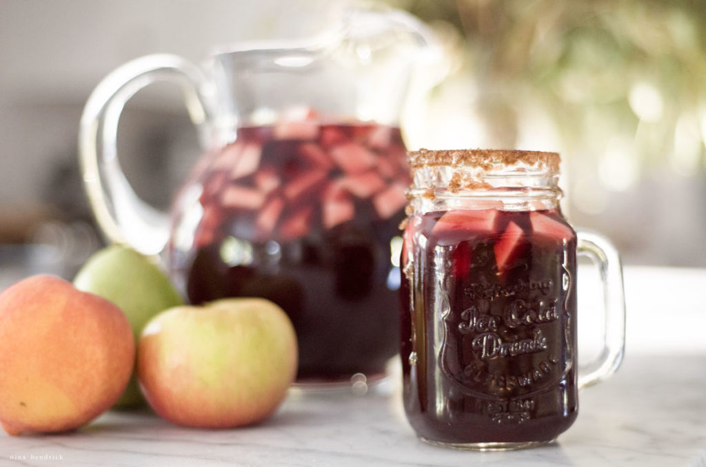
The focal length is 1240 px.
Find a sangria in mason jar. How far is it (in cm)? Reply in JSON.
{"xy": [496, 302], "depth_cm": 55.2}
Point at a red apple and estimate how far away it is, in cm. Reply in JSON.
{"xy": [217, 361], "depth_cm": 60.4}
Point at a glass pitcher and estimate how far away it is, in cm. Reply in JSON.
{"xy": [280, 182], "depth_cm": 67.6}
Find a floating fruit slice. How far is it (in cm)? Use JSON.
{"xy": [464, 225], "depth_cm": 55.5}
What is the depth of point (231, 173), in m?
0.691
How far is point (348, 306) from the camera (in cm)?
67.1
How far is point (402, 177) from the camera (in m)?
0.699
